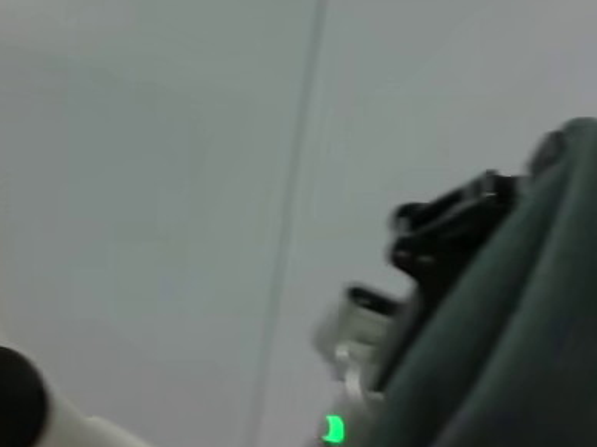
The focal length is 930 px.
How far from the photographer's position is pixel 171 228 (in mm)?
839

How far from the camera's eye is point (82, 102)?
841 millimetres

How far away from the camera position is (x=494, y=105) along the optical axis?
99.0cm

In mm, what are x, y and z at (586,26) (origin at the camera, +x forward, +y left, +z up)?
(1060, -322, 221)

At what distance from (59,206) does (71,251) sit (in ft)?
0.136

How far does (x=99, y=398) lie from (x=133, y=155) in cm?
21.9

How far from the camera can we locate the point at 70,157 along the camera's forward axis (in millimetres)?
823

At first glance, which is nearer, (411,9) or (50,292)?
(50,292)

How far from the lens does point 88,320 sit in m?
0.792

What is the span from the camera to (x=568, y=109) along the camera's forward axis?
3.346ft

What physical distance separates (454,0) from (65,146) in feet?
1.499

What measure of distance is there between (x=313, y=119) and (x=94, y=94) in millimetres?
214

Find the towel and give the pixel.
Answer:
(548, 392)

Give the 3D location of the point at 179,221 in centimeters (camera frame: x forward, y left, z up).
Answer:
(84.3, 10.8, 0.1)

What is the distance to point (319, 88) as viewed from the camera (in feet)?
3.047

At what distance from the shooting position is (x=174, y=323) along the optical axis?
816mm
